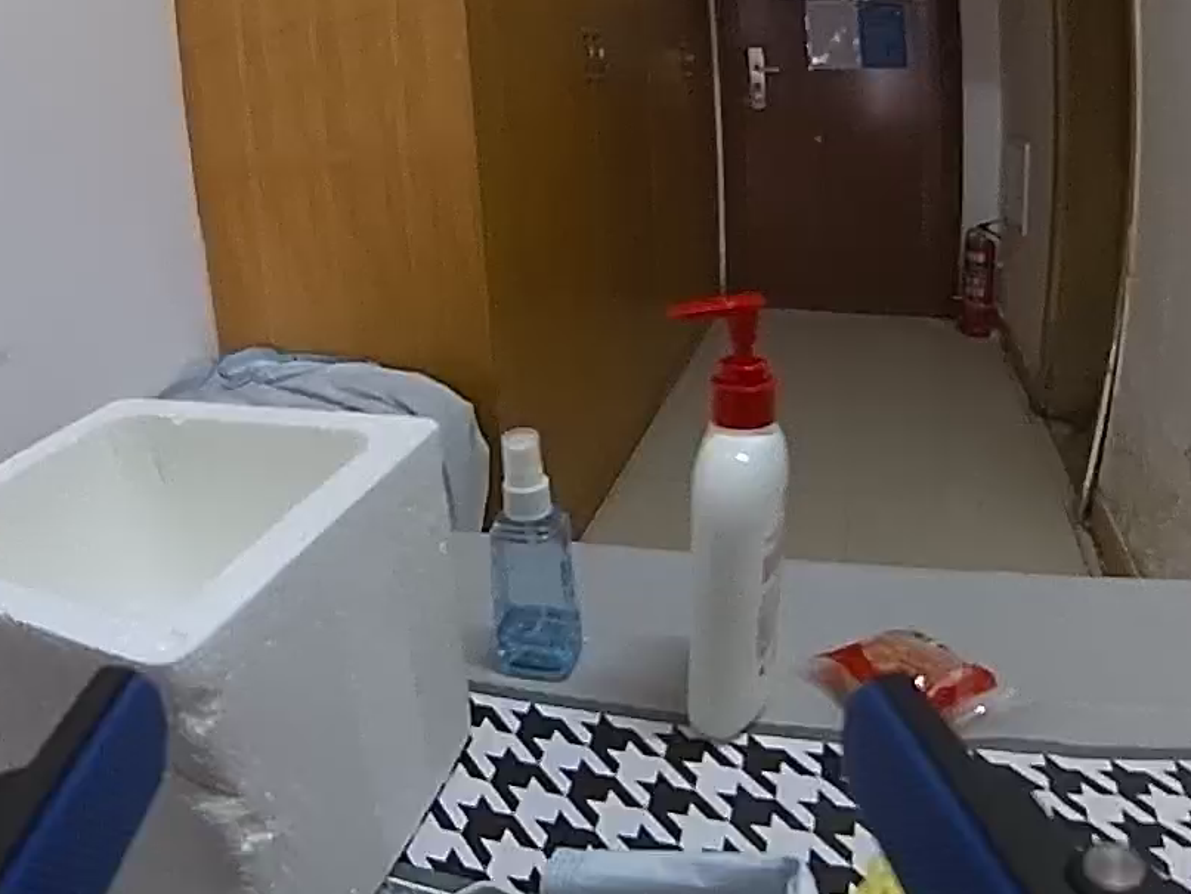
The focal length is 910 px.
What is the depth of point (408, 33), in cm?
137.0
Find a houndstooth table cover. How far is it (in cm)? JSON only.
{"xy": [1168, 797], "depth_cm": 29.9}
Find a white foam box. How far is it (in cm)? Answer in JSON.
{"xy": [207, 649], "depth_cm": 22.4}
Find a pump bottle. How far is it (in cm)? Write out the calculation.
Location: (735, 546)
Opposite edges: (690, 516), (785, 513)
Apparent size = sqrt((785 - 690)^2 + (516 - 513)^2) = 95 px
Actual size: about 4.0 cm
Depth = focal length * actual size / apparent size = 910 * 4.0 / 95 = 38.3 cm
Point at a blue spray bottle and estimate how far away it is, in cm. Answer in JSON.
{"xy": [535, 590], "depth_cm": 44.2}
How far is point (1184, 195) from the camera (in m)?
1.305
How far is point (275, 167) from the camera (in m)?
1.551
